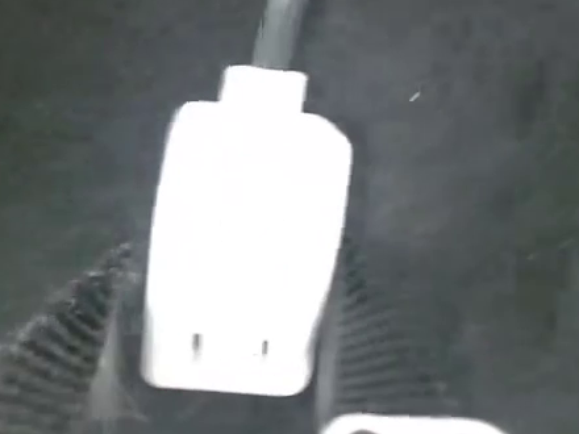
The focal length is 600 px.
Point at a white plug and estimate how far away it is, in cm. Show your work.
Location: (255, 171)
Edge pixels: (227, 391), (267, 70)
Span in the image = sqrt((267 - 227)**2 + (391 - 70)**2) = 323 px
True span ~ 5.7 cm
Depth = focal length * true span / span in the image = 600 * 5.7 / 323 = 10.6 cm
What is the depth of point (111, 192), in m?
0.12
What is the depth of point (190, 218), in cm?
9.9
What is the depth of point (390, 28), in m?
0.11
